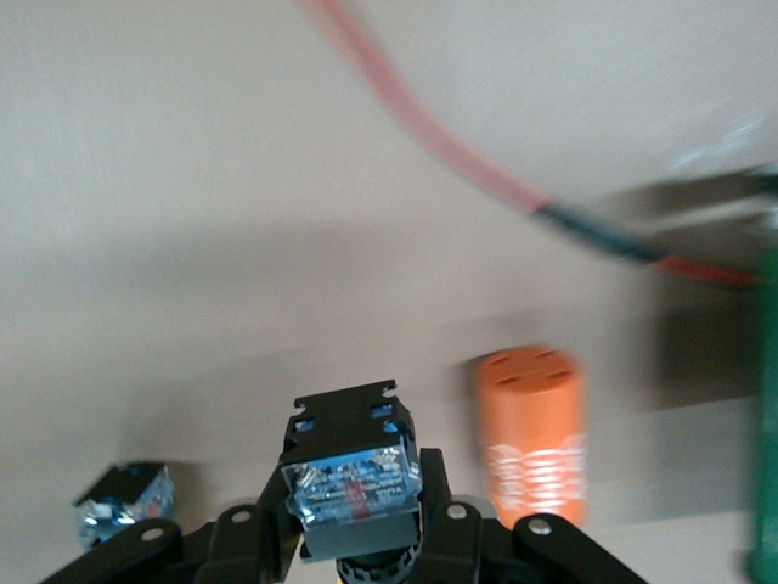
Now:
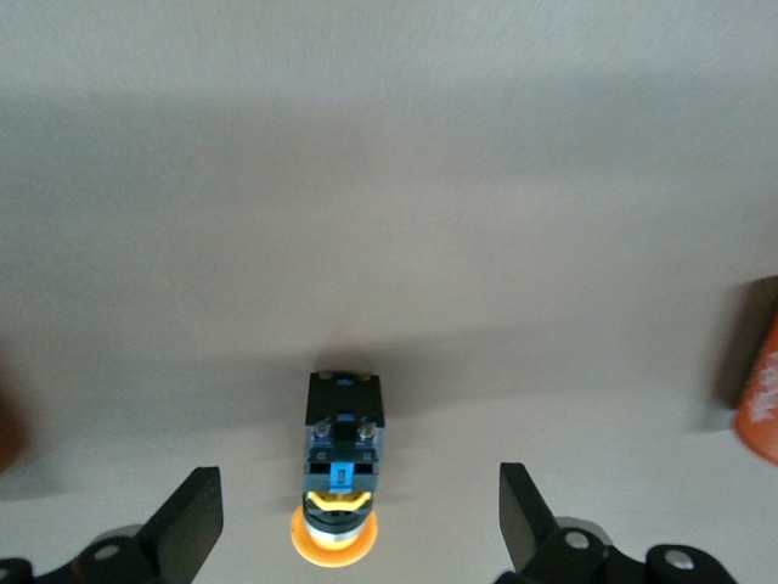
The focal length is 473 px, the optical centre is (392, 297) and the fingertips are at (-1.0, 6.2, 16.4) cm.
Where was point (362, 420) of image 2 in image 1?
[122, 501]
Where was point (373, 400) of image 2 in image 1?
[140, 484]
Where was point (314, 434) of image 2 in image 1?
[85, 515]
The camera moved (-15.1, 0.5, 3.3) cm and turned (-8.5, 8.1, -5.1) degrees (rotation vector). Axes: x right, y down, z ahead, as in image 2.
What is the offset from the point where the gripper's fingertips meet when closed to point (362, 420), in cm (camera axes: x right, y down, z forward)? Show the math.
In image 1: (122, 501)
Lens distortion: small
Without the rotation = (122, 501) rotated by (8.5, -8.1, 5.1) degrees = (26, 409)
Parallax in x = 26 − 362 = -336 px
Pixels from centre = 26 − 392 = -366 px
Depth = (focal length × move right − pixels from centre × move ahead) / parallax = (473 × (-15.1) − (-366) × 3.3) / (-336) = (-7142.3 − (-1207.8)) / (-336) = -5934.5 / (-336) = 17.7 cm
Right of the camera = (x − centre x) × depth / focal length = (362 − 392) × 17.7 / 473 = -1.1 cm
Down from the camera = (y − centre y) × depth / focal length = (420 − 297) × 17.7 / 473 = 4.6 cm
Offset = (right, down, depth) − fingertips = (-1.1, 4.6, 17.7) − (-1.0, 6.2, 16.4) = (-0.1, -1.6, 1.3) cm
Is that point where the fingertips would close? maybe
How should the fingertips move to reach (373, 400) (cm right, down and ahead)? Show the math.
In image 1: (140, 484)
Lens distortion: small
Without the rotation = (140, 484) rotated by (8.5, -8.1, 5.1) degrees = (47, 393)
Parallax in x = 47 − 373 = -326 px
Pixels from centre = 47 − 392 = -345 px
Depth = (focal length × move right − pixels from centre × move ahead) / parallax = (473 × (-15.1) − (-345) × 3.3) / (-326) = (-7142.3 − (-1138.5)) / (-326) = -6003.8 / (-326) = 18.4 cm
Right of the camera = (x − centre x) × depth / focal length = (373 − 392) × 18.4 / 473 = -0.7 cm
Down from the camera = (y − centre y) × depth / focal length = (400 − 297) × 18.4 / 473 = 4.0 cm
Offset = (right, down, depth) − fingertips = (-0.7, 4.0, 18.4) − (-1.0, 6.2, 16.4) = (0.3, -2.2, 2.0) cm
Is that point where the fingertips would close? no
